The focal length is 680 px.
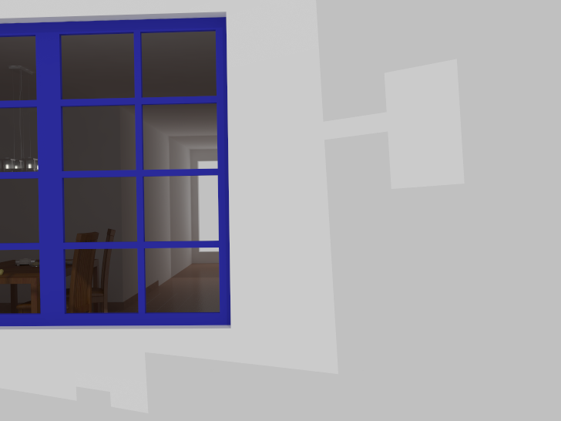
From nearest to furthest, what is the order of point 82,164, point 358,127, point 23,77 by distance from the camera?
point 358,127 → point 23,77 → point 82,164

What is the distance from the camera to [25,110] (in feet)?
27.1

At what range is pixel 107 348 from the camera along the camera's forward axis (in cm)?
309

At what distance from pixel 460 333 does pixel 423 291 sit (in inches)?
9.7

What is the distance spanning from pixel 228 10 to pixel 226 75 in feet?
0.95

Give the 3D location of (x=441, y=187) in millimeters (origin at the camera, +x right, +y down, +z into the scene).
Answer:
(713, -101, 3087)

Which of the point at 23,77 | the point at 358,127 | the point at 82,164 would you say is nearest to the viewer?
the point at 358,127

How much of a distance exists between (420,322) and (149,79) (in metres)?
4.32

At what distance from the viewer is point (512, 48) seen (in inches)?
121

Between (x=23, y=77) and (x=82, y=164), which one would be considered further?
(x=82, y=164)

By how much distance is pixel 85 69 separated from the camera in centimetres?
604

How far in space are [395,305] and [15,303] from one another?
16.3ft

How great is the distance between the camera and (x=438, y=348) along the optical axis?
10.1 feet

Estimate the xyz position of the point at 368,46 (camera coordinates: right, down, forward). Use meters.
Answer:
(0.39, -0.73, 3.08)

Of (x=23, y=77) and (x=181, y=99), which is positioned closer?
(x=181, y=99)

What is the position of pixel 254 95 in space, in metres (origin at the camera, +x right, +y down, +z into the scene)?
(-0.12, -0.52, 3.08)

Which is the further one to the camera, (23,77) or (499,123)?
(23,77)

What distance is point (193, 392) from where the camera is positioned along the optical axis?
3093 millimetres

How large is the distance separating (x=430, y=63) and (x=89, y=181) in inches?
237

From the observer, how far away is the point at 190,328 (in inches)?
122

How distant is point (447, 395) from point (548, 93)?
4.63 ft

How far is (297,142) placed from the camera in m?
3.08

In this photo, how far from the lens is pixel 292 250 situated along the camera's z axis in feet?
10.1
